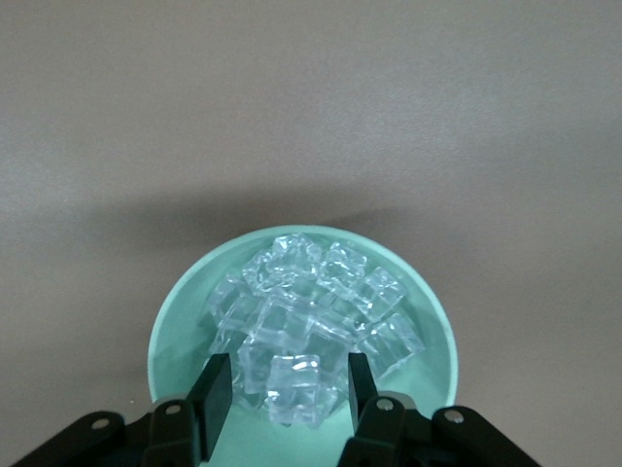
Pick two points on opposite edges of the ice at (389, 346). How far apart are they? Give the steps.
True size ≈ 2.3 cm
Endpoints: (376, 325), (401, 365)
Size in pixels = √((401 - 376)² + (365 - 325)²) = 47 px
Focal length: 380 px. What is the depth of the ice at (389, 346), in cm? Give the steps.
Depth = focal length × true size / size in pixels = 380 × 2.3 / 47 = 18.6 cm
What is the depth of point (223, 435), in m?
0.193
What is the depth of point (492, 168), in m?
0.199
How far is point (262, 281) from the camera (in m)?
0.187
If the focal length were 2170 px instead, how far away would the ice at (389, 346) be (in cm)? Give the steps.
Depth = focal length × true size / size in pixels = 2170 × 2.3 / 47 = 106.2 cm
